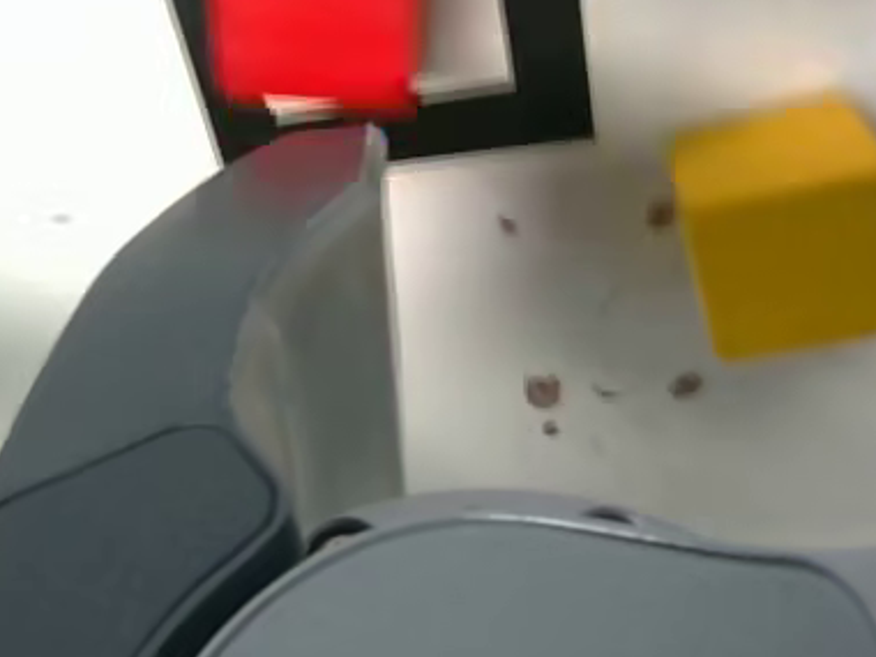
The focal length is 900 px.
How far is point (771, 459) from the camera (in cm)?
25.7
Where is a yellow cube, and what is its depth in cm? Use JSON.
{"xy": [787, 190], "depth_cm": 17.6}
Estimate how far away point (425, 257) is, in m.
0.244
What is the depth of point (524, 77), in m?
0.215
